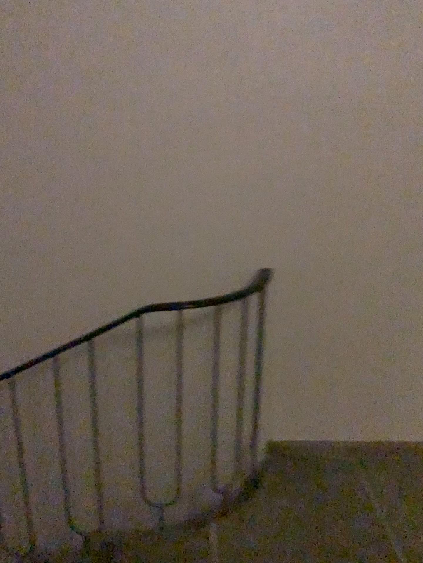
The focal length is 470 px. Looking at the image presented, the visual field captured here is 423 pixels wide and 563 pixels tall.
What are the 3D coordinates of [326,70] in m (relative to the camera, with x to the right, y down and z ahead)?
(0.43, -0.76, 1.75)

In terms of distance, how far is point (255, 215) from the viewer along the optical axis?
1.90 metres

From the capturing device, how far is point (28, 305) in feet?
6.56

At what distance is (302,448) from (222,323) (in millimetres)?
734

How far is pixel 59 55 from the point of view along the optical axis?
171cm

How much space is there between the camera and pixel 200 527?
5.98 ft

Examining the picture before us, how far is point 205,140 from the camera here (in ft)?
5.95

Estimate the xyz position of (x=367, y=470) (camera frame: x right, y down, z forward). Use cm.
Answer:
(70, 87, 209)

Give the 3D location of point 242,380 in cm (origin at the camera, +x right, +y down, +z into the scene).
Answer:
(14, 48, 213)

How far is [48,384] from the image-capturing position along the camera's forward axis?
2119 mm

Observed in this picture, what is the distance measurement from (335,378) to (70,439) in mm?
1258

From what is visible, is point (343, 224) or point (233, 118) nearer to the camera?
point (233, 118)

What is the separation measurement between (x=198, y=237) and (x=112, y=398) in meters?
0.85

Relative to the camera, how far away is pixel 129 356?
82.1 inches

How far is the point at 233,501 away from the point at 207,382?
544mm

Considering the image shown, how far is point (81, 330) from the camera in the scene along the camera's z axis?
205cm

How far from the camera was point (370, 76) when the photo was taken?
1.75 metres

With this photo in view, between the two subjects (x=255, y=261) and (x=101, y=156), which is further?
(x=255, y=261)

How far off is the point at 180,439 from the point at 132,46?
169 cm

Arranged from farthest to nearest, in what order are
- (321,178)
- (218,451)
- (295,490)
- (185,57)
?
(218,451)
(295,490)
(321,178)
(185,57)

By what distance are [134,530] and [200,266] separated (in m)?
1.07

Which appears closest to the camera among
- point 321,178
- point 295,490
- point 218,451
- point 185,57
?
point 185,57

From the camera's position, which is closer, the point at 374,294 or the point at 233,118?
the point at 233,118
